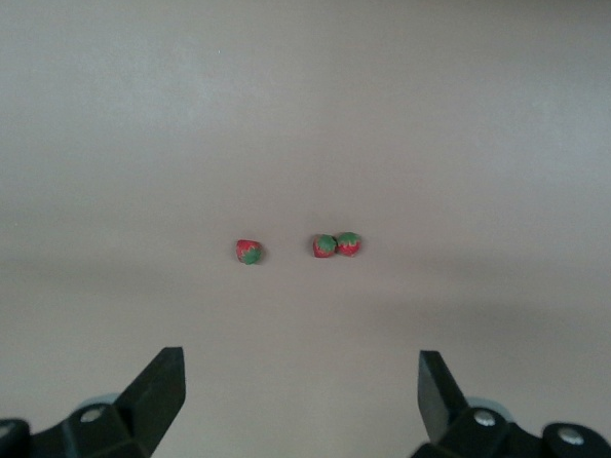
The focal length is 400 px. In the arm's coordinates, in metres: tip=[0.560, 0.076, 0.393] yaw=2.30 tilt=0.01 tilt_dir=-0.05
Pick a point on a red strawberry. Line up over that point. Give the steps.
Red strawberry: at (322, 242)
Where the gripper would land: (322, 221)
Offset right in the image ~ 0.001 m
Offset up in the image ~ -0.028 m
Image right, in the arm's axes = (cos(yaw), sin(yaw)) = (cos(2.30), sin(2.30)) = (-0.666, 0.746)
Image up, in the arm's axes = (-sin(yaw), cos(yaw)) = (-0.746, -0.666)
Move = offset right * image right + offset up * image up = 0.001 * (-0.666, 0.746) + (-0.028) * (-0.746, -0.666) = (0.020, 0.019) m
New position = tip + move = (0.560, 0.076) + (0.020, 0.019) = (0.580, 0.095) m
Distance to move = sqrt(0.020**2 + 0.019**2) = 0.028 m
Lined up to begin with (within 0.02 m)? 0.028 >= 0.02, so no
